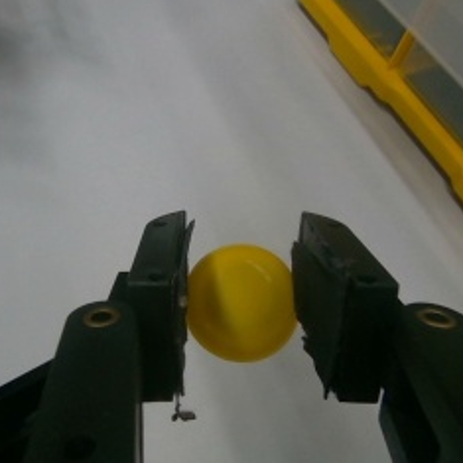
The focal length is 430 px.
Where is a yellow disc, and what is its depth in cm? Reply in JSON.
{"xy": [239, 308], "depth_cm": 8.5}
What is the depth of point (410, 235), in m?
0.29
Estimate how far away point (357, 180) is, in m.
0.31
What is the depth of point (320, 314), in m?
0.08
